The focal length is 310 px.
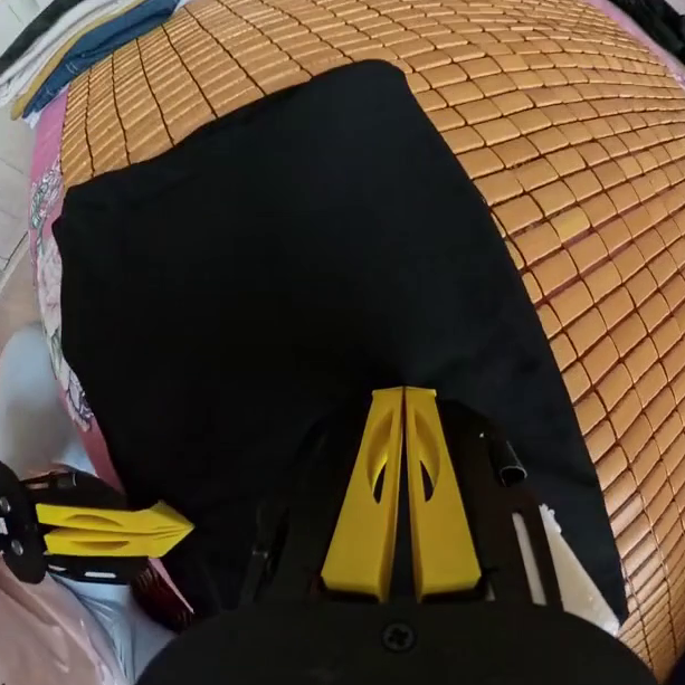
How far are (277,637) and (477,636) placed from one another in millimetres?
35

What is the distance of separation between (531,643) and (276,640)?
4.4 cm

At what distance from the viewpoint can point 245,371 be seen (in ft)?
0.56

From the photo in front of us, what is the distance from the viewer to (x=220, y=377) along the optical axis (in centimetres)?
17.2

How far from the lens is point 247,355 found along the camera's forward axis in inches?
6.78

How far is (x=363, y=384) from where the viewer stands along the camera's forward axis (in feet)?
0.54

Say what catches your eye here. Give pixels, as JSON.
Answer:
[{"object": "mat", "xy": [645, 234]}]

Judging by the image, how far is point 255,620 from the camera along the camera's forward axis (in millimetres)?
42

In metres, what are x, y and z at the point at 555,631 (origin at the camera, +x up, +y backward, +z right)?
(-0.048, -0.030, 0.035)

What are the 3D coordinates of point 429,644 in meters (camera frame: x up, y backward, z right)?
(-0.048, -0.034, 0.012)

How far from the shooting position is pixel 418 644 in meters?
0.04

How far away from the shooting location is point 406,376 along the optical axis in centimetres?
16.5

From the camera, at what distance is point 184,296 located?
180 millimetres
